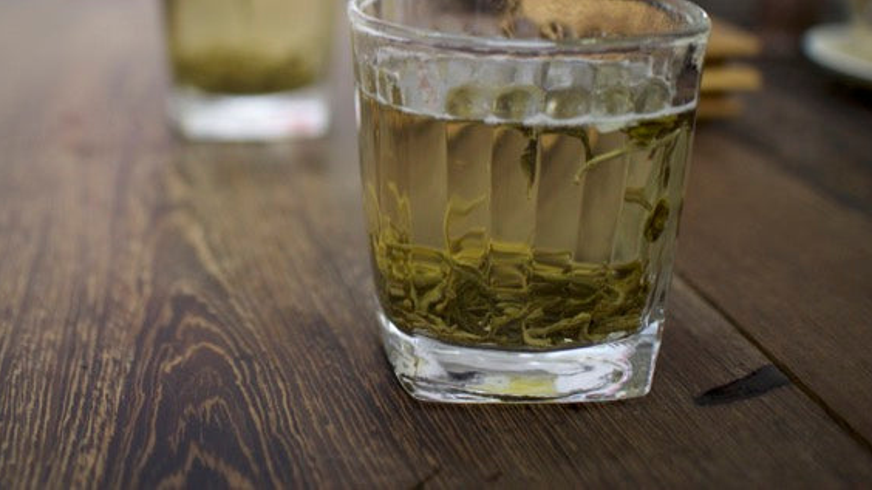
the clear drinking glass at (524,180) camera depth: 39.9 centimetres
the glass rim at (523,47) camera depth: 38.2 centimetres
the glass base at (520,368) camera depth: 39.7 centimetres
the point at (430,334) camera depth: 40.5 centimetres
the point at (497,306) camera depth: 40.1 centimetres
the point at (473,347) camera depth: 40.1 centimetres
